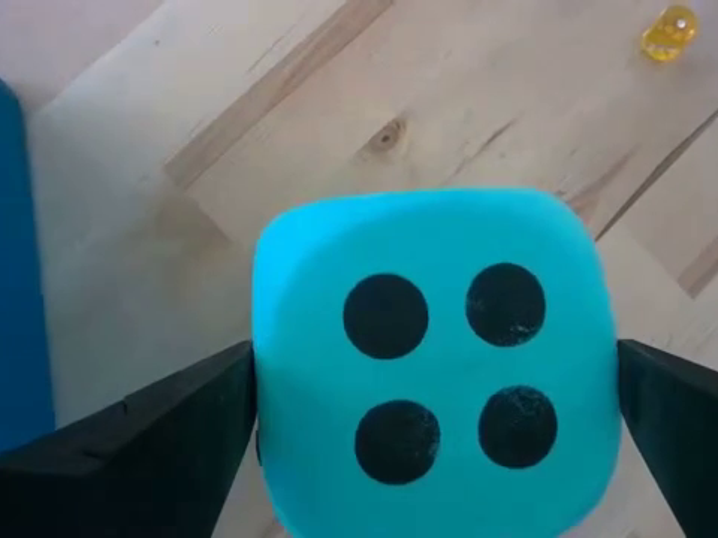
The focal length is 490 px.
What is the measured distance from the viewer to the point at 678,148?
7.12 inches

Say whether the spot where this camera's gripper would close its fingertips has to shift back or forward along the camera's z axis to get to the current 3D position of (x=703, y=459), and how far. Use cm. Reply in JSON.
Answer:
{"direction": "back", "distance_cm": 3.3}

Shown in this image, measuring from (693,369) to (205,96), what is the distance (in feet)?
0.565

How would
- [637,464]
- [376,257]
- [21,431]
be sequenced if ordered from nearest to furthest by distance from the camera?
[376,257] < [21,431] < [637,464]

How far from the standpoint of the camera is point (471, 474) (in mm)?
98

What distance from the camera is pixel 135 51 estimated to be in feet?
0.594

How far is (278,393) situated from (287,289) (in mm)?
21

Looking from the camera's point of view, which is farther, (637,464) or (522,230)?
(637,464)

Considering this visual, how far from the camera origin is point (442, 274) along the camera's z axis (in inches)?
3.93

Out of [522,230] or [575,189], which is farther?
[575,189]

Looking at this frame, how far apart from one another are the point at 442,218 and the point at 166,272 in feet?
0.379

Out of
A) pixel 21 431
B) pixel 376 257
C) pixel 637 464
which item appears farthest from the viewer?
pixel 637 464

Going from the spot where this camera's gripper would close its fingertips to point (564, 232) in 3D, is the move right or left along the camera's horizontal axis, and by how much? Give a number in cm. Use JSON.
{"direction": "right", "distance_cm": 2.6}

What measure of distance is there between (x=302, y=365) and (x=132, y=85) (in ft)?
0.451

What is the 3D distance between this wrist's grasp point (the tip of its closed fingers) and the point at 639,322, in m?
0.113

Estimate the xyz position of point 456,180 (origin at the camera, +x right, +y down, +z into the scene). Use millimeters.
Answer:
(37, -33, 180)

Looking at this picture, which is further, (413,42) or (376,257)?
(413,42)

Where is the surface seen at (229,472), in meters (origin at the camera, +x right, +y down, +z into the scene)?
(-0.024, 0.038, 0.092)

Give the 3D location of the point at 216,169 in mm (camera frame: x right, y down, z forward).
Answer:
(-51, -36, 179)

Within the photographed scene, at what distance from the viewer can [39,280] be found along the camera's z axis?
0.174 m

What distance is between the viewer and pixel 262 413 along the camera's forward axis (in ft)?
0.330

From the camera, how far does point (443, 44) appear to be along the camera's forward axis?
182 millimetres

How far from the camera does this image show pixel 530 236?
0.101 metres

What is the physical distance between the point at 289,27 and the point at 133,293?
0.112 m

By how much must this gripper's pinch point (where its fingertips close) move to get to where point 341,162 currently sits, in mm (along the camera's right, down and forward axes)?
(-25, -59, 72)

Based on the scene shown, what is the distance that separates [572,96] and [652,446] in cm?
14.0

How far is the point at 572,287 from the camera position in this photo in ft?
0.328
